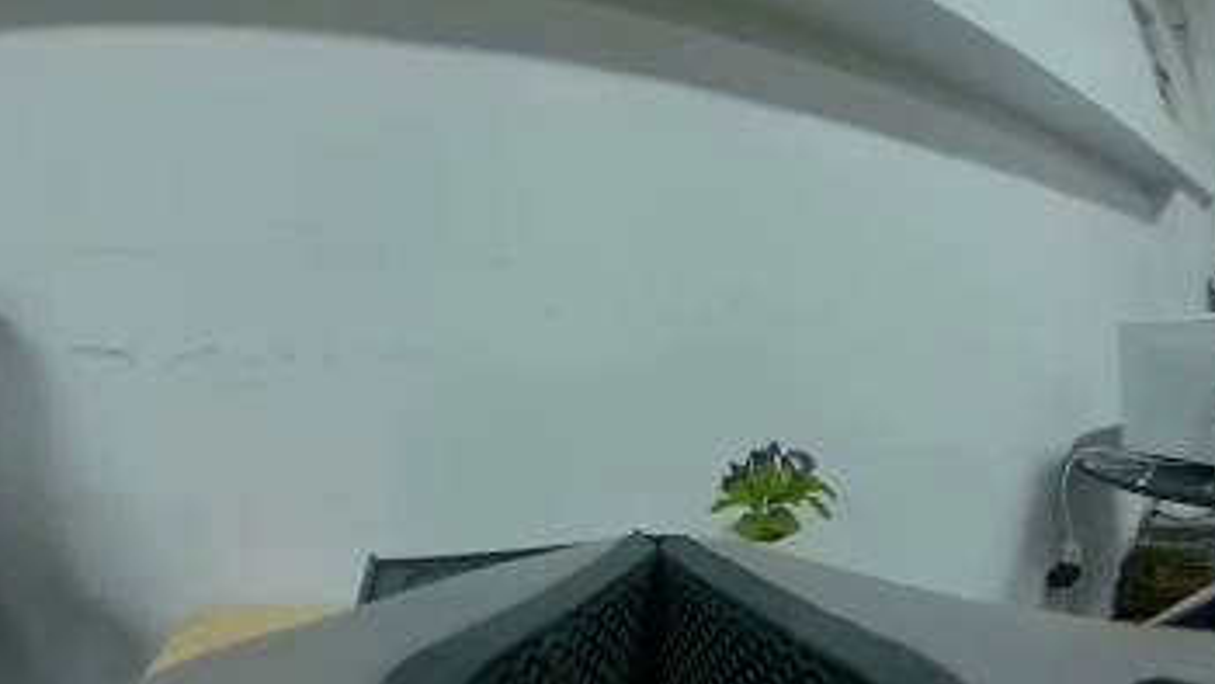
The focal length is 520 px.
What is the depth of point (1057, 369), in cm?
100.7
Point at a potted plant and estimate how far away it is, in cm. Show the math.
Pixel: (775, 484)
Opposite edges: (750, 453), (788, 535)
Size in pixels = sqrt((788 - 750)^2 + (535 - 453)^2) = 90 px
Physical size: about 8.9 cm
Distance = focal length * physical size / size in pixels = 520 * 8.9 / 90 = 51.4 cm
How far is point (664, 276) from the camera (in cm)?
61.8
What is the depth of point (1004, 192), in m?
0.993
